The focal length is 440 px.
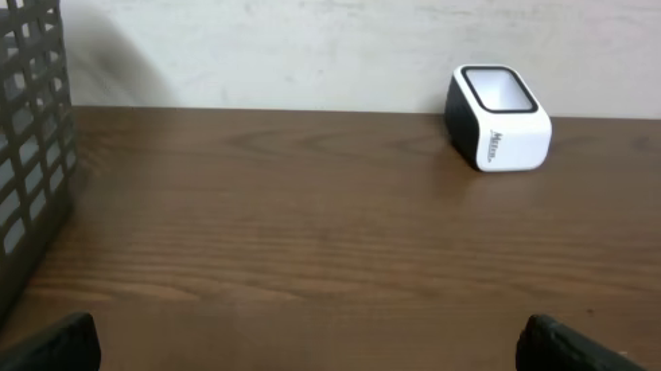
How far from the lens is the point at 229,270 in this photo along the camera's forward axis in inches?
13.50

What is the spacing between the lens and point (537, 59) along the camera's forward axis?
2.004 feet

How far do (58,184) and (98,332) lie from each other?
0.135 m

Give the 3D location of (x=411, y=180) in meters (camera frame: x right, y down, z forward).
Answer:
(0.086, -0.005, 0.479)

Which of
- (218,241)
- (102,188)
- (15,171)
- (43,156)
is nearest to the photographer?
(15,171)

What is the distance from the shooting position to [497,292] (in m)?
0.347

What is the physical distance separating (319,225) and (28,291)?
23.5cm

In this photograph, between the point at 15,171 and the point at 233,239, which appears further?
the point at 233,239

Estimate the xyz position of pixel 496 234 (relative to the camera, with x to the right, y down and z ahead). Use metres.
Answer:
(0.151, 0.045, 0.410)

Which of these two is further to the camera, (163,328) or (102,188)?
(102,188)

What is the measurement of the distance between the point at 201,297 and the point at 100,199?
0.171m

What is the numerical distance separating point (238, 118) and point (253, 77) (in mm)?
60

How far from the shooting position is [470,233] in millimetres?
409

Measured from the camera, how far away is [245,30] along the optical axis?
55.1 cm

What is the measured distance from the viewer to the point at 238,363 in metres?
0.274

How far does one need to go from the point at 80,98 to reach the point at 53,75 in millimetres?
285

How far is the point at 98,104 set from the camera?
582 mm

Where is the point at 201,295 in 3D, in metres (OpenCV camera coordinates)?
(-0.096, 0.081, 0.319)

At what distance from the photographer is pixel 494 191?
0.475 metres

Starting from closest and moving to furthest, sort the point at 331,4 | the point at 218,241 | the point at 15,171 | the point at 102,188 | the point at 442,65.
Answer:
the point at 15,171 < the point at 218,241 < the point at 102,188 < the point at 331,4 < the point at 442,65

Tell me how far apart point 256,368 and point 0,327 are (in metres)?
0.176

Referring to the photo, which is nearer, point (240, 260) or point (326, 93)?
point (240, 260)

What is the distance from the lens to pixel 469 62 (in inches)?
23.74
